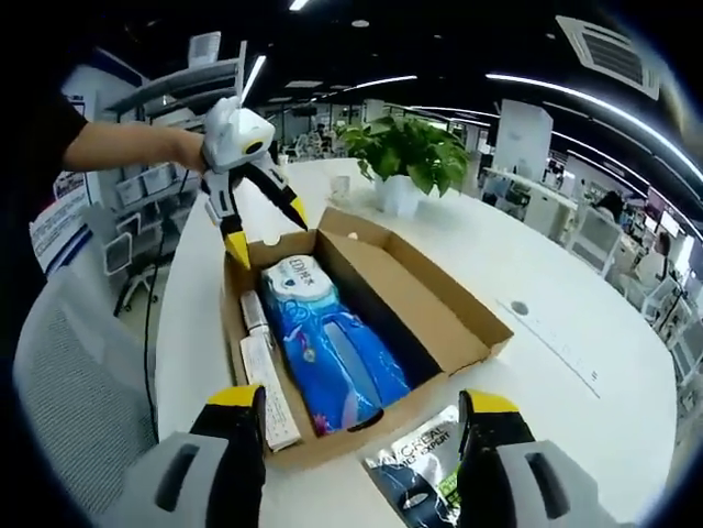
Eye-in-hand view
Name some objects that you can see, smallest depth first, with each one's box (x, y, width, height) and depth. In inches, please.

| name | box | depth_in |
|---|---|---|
| white small box | [241, 333, 60, 119] | 5.6 |
| blue wet wipes pack | [263, 255, 147, 181] | 7.5 |
| cardboard box | [222, 209, 290, 257] | 9.4 |
| green potted plant | [342, 117, 127, 100] | 20.6 |
| white storage bin | [170, 209, 20, 24] | 69.5 |

